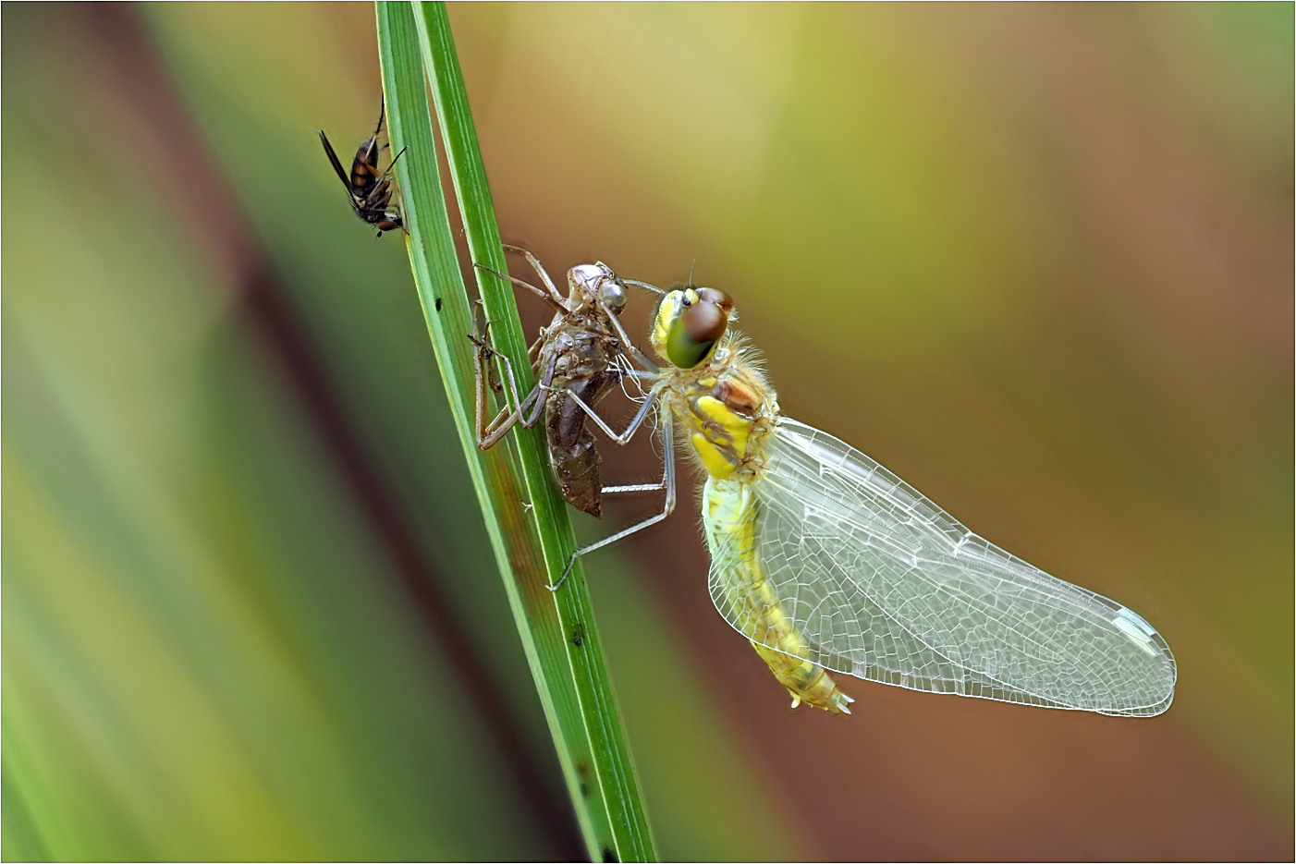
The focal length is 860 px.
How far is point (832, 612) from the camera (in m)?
0.05
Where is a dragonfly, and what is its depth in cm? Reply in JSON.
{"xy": [866, 554], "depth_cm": 5.2}
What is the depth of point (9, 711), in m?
0.05
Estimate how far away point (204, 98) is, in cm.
5.5
